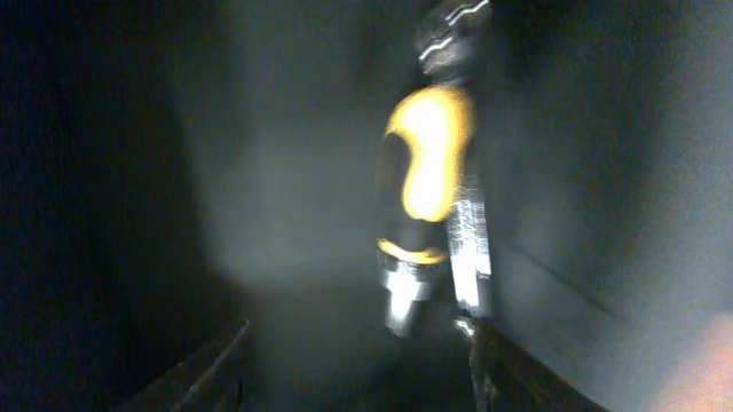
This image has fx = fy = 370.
which one is more distant pixel <379, 123> or pixel <435, 144>
A: pixel <435, 144> B: pixel <379, 123>
B: pixel <379, 123>
the camera and pixel <288, 20> more than 8 cm apart?
A: No B: Yes
B: Yes
Who's closer to the camera, pixel <152, 315> or pixel <709, 228>?
A: pixel <152, 315> B: pixel <709, 228>
A: pixel <152, 315>
Camera distance of pixel <262, 85>?
A: 7.7 cm B: 15.4 cm
B: 15.4 cm
Straight-line distance, pixel <262, 85> to pixel <709, 228>?
A: 26.5 cm B: 13.5 cm C: 52.3 cm
A: 26.5 cm
What's the depth to pixel <470, 222>?
A: 18.1 cm B: 37.6 cm C: 8.7 cm D: 78.1 cm
A: 18.1 cm
